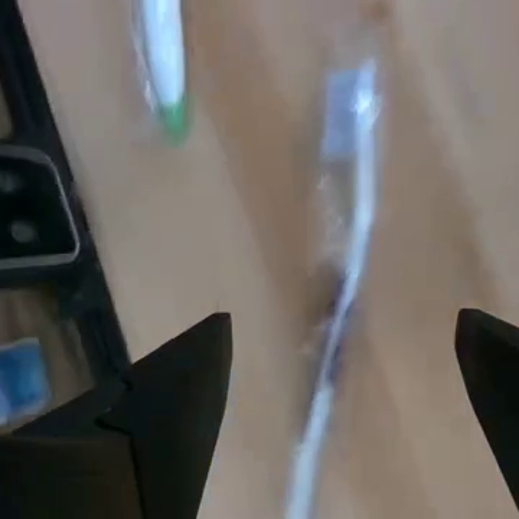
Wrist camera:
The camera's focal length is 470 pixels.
Where along the depth axis is the wrapped toothbrush at (338, 274), counting from the camera?
A) 6.4 inches
B) 12.4 inches
A)
